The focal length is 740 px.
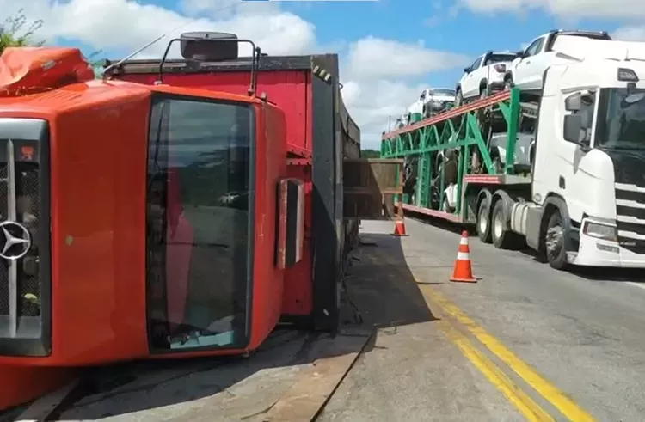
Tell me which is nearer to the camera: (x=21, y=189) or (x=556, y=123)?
(x=21, y=189)

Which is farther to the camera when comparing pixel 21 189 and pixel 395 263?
pixel 395 263

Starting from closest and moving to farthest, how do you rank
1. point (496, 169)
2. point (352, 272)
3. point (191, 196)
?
point (191, 196), point (352, 272), point (496, 169)

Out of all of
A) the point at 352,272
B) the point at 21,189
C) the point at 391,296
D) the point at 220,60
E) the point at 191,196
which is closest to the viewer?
the point at 21,189

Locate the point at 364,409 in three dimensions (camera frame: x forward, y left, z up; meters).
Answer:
(4.68, -0.26, -1.25)

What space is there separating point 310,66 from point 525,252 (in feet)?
33.7

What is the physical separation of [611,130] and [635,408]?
23.0 ft

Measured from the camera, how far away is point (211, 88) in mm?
6379

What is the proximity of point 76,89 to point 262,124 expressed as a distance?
3.98 ft

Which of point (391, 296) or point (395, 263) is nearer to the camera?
point (391, 296)

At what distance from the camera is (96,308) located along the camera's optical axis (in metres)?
4.39

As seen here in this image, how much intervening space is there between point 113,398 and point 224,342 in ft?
2.67

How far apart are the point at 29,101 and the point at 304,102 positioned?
258 cm

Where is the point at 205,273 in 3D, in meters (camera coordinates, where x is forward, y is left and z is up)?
(5.00, 0.79, -0.42)

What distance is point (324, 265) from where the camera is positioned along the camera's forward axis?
6.20 meters

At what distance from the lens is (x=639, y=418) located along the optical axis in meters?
4.77

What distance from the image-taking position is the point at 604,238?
11.2m

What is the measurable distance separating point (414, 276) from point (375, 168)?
13.5ft

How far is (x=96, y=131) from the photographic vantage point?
14.1ft

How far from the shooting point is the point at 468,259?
10.6 m

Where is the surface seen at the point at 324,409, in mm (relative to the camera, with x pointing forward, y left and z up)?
(4633, -13, -1241)

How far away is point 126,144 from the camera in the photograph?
4.48m

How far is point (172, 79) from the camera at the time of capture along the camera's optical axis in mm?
6543
